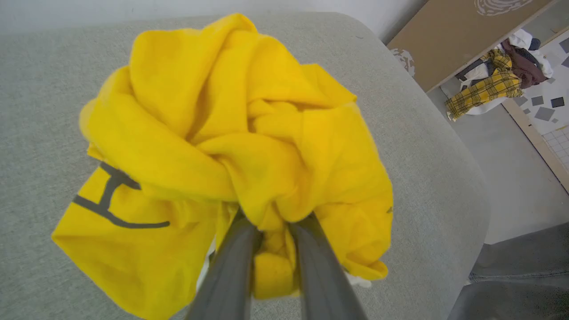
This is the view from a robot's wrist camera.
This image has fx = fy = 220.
am i right that the spot at (424, 135) is further from camera than the spot at (49, 62)
Return a boolean. True
Find the distance between the spot at (366, 43) and the camera. Use a full sentence. The distance from the camera to the spot at (366, 43) is 443 millimeters.
I'd like the distance from the camera to the spot at (337, 53). Use a full sentence. The spot at (337, 53) is at a depth of 370 millimeters.
Give me the range from the camera to the spot at (458, 225). Use a full sentence. In camera coordinates, the spot at (458, 225) has a depth of 287 millimeters.
Guess how far the spot at (383, 143) is from the lens. Use a full sentence. Measured from the camera, the spot at (383, 143) is 292 millimeters away.
Less than 500 millimeters from the camera: is that where the spot at (447, 165) is? Return a boolean. True
